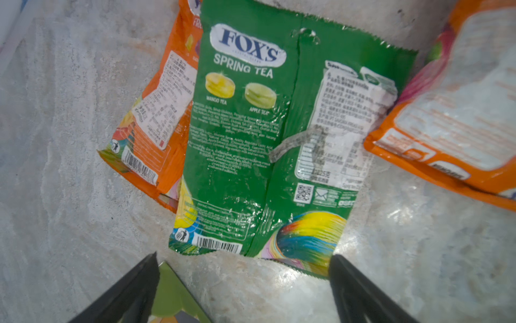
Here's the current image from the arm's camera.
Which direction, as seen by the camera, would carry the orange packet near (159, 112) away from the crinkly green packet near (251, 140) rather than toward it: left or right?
Left
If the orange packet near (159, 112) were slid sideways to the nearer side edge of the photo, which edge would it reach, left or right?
Left
